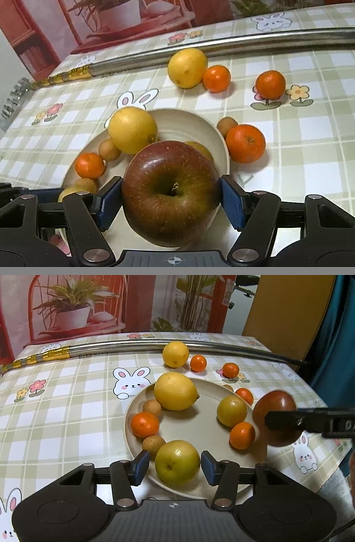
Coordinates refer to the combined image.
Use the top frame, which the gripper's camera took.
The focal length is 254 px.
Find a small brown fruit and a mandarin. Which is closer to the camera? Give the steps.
Small brown fruit: pixel (226, 126), depth ≈ 26.0 cm
Mandarin: pixel (245, 143), depth ≈ 22.7 cm
Comparison: 22.7 < 26.0
Answer: mandarin
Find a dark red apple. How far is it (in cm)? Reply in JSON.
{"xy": [171, 193], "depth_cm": 12.7}
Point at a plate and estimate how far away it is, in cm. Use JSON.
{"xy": [183, 122], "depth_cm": 29.4}
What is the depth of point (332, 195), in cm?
18.3
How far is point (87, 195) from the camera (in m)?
0.099
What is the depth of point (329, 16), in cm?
38.3
